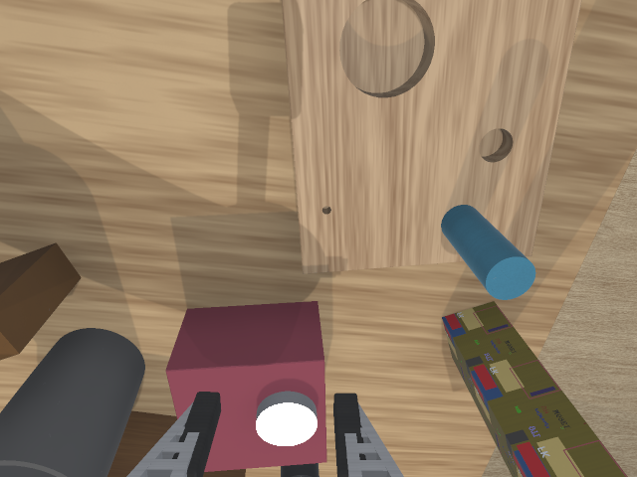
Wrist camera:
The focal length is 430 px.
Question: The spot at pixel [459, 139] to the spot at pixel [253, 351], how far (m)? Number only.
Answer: 0.163

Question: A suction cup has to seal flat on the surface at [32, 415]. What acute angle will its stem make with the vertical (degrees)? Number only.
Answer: 89

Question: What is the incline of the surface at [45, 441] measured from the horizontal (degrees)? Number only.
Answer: 90

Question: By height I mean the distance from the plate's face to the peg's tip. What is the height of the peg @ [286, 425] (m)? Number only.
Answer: 0.009

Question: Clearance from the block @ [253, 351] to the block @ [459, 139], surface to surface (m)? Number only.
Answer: 0.035

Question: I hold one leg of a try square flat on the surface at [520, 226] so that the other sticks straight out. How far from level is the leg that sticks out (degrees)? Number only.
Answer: 90

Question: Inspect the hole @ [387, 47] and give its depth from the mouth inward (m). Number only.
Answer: 0.017

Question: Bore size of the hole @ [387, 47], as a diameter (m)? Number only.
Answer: 0.045

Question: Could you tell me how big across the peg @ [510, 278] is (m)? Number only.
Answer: 0.023

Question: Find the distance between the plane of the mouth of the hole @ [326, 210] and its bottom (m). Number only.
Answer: 0.009

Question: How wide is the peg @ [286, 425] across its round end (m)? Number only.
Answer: 0.036

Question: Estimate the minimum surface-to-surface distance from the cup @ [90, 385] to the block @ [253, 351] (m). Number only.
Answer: 0.034

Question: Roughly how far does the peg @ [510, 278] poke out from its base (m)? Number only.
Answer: 0.061

